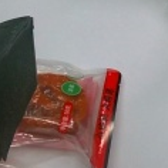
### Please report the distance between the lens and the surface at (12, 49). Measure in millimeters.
It's 86 millimeters away.

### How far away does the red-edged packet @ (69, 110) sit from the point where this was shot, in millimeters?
256 millimeters.

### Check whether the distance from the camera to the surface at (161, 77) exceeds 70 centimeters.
no

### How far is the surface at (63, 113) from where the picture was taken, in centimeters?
That's 25.4 centimeters.

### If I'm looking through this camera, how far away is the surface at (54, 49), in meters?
Its depth is about 0.329 meters.

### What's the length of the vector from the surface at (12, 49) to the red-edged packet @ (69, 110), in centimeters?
That's roughly 17.2 centimeters.

